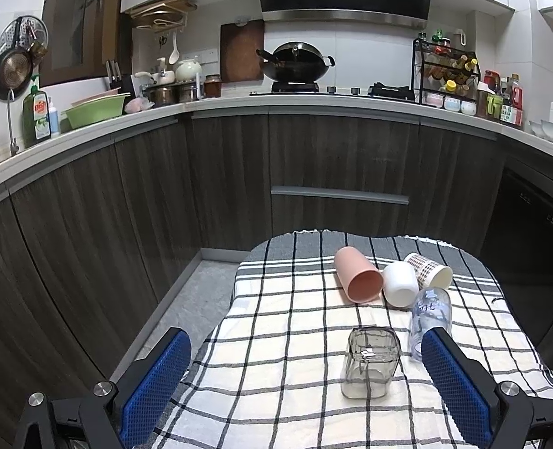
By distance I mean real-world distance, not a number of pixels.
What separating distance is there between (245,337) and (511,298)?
1.003m

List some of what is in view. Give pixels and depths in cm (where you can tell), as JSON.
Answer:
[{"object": "white cup", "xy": [399, 283], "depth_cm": 45.2}, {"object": "clear plastic cup", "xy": [431, 315]}, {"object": "patterned paper cup", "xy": [429, 270], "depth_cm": 47.1}, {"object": "clear square glass cup", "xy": [369, 368]}, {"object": "pink cup", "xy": [356, 279]}, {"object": "checked cloth", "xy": [291, 442], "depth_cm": 26.2}]

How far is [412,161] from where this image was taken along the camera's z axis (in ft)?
3.367

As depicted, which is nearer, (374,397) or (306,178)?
(374,397)

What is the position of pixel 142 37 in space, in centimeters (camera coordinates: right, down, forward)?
(-91.5, -125.3, 139.4)

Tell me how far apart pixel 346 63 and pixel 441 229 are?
41.93 inches

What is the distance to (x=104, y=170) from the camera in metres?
0.731

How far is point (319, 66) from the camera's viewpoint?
3.760 ft

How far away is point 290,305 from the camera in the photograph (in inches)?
19.63

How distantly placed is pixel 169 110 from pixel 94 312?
793mm

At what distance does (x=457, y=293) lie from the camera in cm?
48.6

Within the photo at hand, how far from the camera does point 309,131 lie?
107.6 centimetres

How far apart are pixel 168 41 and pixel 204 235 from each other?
1.273 m

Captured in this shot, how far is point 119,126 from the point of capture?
74.7 cm

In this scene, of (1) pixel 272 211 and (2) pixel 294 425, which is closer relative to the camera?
(2) pixel 294 425

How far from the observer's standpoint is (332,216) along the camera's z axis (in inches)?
47.97

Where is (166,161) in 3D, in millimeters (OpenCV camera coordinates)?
(-457, -264, 1079)
